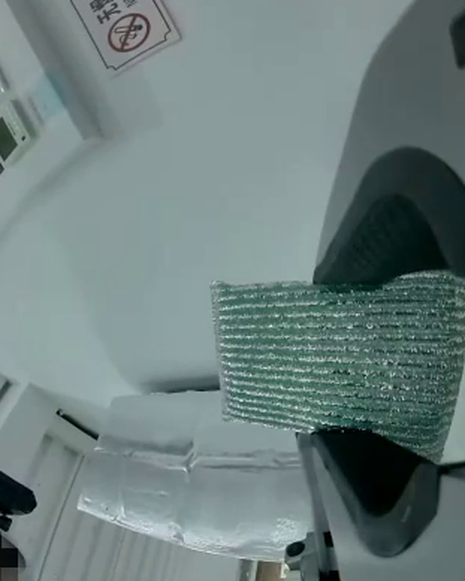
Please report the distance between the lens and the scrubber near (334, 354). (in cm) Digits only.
9.0
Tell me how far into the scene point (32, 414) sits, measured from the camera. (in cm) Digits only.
76.1
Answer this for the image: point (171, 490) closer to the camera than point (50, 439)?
yes
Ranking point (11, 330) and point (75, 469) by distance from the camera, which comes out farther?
point (75, 469)
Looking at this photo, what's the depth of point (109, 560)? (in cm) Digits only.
76.1
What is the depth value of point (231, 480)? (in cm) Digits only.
32.9
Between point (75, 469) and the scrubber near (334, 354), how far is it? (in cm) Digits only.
185.2
